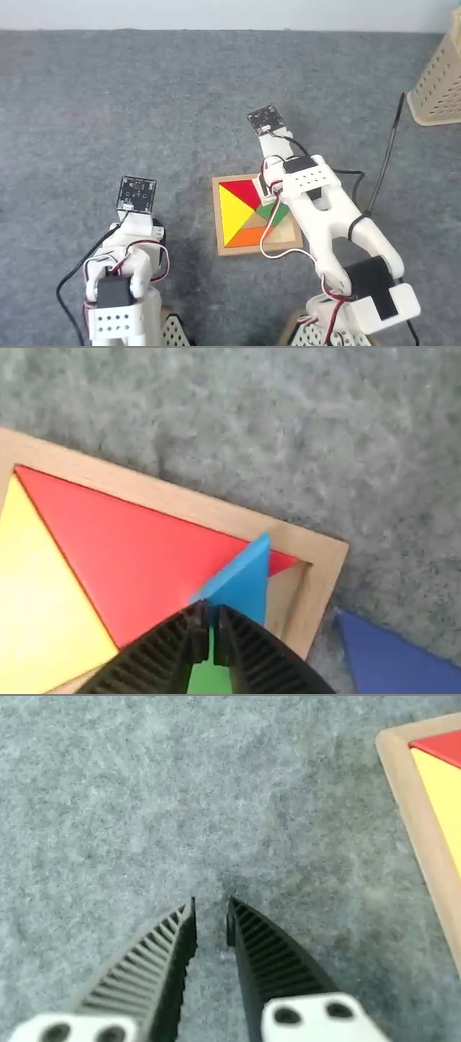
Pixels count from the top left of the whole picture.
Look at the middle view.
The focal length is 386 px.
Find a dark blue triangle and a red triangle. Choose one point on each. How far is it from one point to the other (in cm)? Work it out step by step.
Dark blue triangle: pixel (402, 676), depth: about 14.3 cm
Red triangle: pixel (129, 561), depth: about 12.9 cm
Offset in the image plane: about 10.6 cm
Depth offset = 14.3 - 12.9 = 1.4 cm
Total distance = sqrt(offset in the image plane^2 + depth offset^2) = sqrt(10.6^2 + 1.4^2) = 10.7 cm
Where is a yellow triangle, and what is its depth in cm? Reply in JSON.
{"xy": [27, 637], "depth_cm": 13.2}
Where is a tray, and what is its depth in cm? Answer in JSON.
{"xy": [172, 501], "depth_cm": 12.5}
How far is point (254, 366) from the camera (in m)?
0.128
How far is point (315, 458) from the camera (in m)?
0.133
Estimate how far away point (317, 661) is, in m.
0.146
